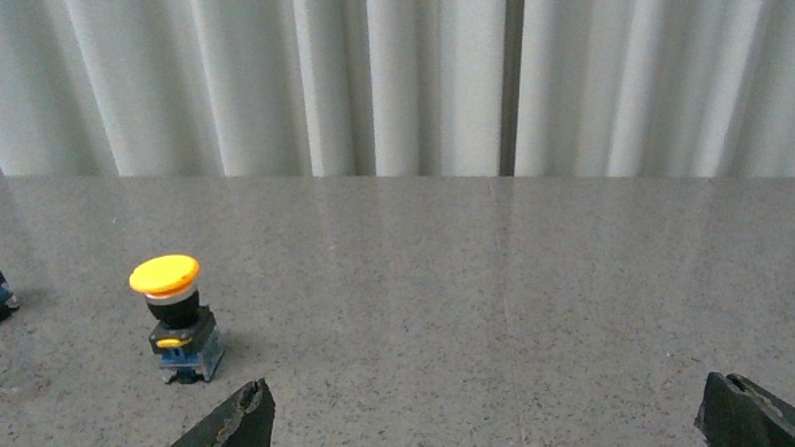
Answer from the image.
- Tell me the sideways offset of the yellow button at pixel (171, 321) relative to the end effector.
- 16.6 centimetres left
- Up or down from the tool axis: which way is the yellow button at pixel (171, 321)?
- down
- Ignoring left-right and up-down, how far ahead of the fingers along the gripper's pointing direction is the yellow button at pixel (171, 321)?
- 19.0 centimetres
